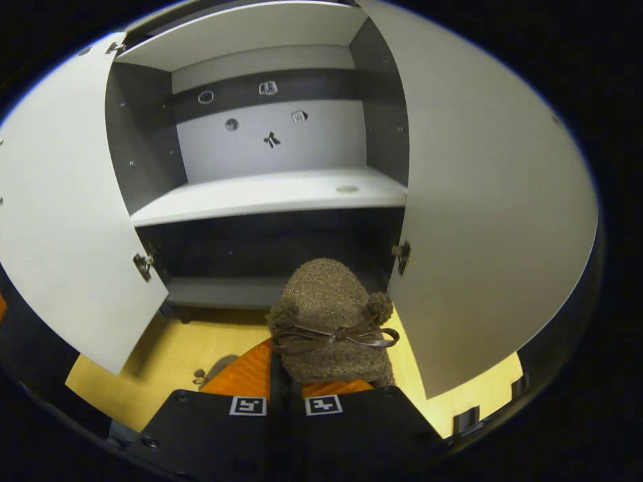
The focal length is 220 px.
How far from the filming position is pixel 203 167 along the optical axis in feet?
1.617

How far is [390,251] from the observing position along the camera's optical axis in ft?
1.274

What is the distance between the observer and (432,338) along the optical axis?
0.228 metres

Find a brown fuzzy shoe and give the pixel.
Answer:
(331, 314)

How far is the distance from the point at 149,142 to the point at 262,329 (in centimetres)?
55.7

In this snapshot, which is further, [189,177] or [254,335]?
[189,177]

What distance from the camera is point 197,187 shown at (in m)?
0.435

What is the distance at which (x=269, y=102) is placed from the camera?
1.380 ft

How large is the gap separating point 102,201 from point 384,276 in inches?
20.87

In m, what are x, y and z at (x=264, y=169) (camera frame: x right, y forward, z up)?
(-0.142, 0.520, 0.216)

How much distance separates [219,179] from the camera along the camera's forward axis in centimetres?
52.0

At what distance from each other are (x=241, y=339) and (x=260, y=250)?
257mm

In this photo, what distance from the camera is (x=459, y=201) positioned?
0.184 m

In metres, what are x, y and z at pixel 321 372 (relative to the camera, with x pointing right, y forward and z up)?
(0.003, 0.091, -0.076)

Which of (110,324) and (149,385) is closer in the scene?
(110,324)

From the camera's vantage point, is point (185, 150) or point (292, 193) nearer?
point (292, 193)

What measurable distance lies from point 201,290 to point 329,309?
36.2cm

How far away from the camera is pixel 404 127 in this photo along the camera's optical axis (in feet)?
0.912
